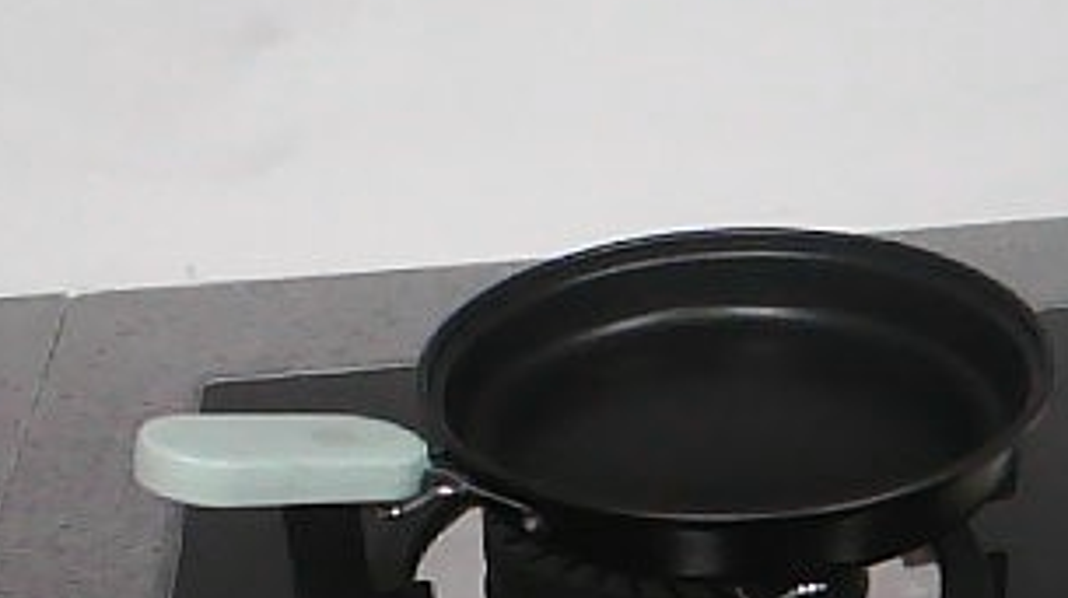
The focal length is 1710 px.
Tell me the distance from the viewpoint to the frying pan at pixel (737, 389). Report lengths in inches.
about 20in

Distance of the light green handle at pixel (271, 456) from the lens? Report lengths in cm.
about 36cm

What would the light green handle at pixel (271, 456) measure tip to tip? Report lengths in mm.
about 64mm

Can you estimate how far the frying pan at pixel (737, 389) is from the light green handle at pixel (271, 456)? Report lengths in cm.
about 17cm

